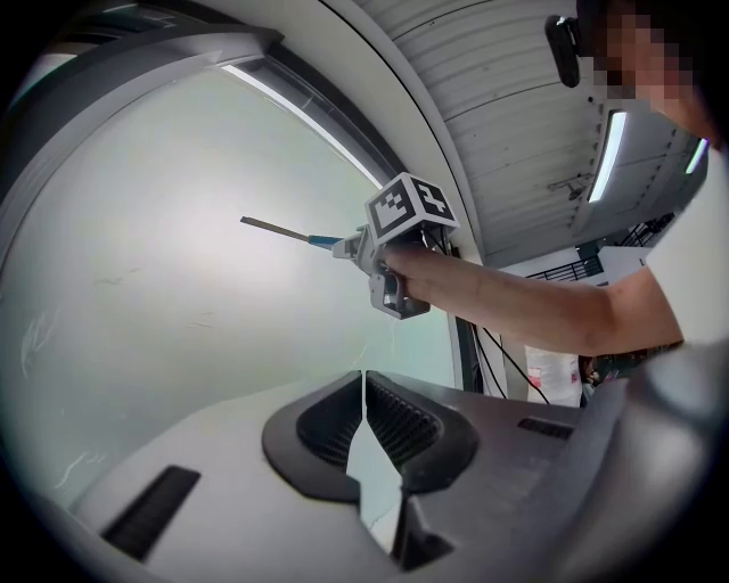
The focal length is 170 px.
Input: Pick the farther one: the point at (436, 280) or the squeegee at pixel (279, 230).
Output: The squeegee at pixel (279, 230).
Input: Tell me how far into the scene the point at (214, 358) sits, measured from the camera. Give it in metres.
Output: ~0.170 metres.
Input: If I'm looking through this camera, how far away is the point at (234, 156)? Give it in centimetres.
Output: ~23.5 centimetres.
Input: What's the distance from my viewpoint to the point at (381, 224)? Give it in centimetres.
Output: ~18.6 centimetres.
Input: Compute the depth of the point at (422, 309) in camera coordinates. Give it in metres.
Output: ~0.223 metres.
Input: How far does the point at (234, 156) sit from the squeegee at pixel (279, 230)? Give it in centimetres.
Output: ~18.4 centimetres.
